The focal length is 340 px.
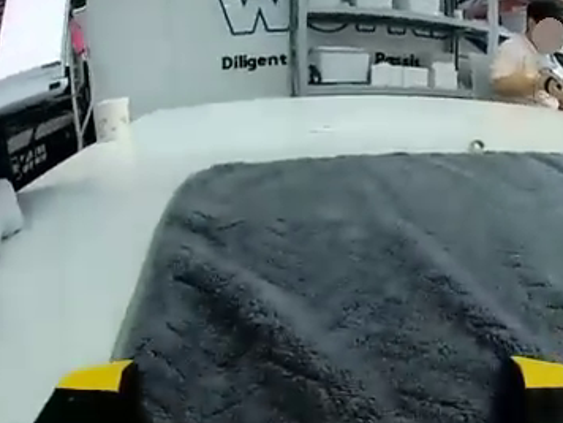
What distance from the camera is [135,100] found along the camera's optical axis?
2.49m

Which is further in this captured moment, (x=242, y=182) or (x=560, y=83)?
(x=560, y=83)

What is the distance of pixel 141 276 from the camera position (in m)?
0.18

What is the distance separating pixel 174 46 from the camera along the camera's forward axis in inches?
94.80

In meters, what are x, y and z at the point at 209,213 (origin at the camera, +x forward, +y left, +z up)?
(0.251, 0.055, -0.001)

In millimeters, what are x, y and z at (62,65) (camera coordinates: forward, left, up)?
(298, 258, 166)

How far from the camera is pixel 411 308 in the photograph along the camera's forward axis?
0.14 metres

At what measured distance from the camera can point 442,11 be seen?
8.123 ft

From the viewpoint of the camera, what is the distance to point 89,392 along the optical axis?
81mm

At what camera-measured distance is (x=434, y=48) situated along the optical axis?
8.557 feet

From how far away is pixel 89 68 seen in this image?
212.3 cm

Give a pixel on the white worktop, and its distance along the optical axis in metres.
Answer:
[60,268], 0.195 metres

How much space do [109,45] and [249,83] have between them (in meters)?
1.26

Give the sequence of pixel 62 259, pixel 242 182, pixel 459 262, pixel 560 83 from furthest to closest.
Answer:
pixel 560 83 → pixel 242 182 → pixel 62 259 → pixel 459 262

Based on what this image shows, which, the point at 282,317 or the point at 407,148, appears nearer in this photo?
the point at 282,317

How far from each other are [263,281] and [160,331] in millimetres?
59

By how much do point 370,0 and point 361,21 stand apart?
0.65m

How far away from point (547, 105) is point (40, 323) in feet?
5.96
